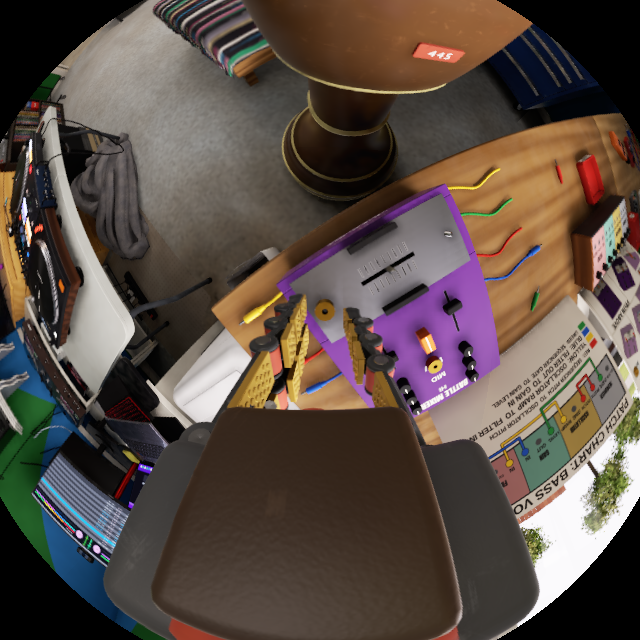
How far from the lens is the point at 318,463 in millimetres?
23

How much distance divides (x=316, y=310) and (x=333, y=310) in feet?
0.051

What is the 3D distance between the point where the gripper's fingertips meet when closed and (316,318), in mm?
52

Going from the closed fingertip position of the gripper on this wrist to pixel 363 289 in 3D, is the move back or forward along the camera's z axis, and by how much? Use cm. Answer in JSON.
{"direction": "forward", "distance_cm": 3.8}

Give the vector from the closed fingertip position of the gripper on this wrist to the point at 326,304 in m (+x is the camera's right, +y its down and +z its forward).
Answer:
(0.002, -0.021, 0.031)

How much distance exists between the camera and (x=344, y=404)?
0.361 metres

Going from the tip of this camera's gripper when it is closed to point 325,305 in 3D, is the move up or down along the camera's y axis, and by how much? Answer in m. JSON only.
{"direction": "up", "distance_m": 0.020}

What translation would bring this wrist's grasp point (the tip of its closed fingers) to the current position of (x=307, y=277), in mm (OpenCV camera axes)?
(-16, -46, 35)

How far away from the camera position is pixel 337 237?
256mm

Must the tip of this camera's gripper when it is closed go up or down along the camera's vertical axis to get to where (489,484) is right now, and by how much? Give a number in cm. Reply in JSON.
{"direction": "down", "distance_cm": 3.0}

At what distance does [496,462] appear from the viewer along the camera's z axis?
0.230 meters

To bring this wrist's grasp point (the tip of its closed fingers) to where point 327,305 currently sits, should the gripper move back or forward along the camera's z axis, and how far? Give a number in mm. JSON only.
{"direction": "forward", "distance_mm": 32}

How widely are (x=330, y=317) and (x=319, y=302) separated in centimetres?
1.7

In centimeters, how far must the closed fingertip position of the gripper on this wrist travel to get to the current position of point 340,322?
5.5

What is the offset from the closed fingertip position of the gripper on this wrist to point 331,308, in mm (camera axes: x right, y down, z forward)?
(7, -17, 33)

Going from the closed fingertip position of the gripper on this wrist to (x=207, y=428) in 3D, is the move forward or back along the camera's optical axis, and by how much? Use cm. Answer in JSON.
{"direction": "back", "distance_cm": 11.5}

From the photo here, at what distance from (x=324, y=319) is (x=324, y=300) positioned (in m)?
0.018

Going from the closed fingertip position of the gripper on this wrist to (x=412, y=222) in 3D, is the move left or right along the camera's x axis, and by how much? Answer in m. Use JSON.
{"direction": "right", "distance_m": 0.082}

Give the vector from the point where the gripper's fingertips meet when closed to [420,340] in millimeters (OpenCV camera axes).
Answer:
(102, 15, 47)

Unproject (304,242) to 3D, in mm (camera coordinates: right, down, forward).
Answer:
(-19, -95, 259)
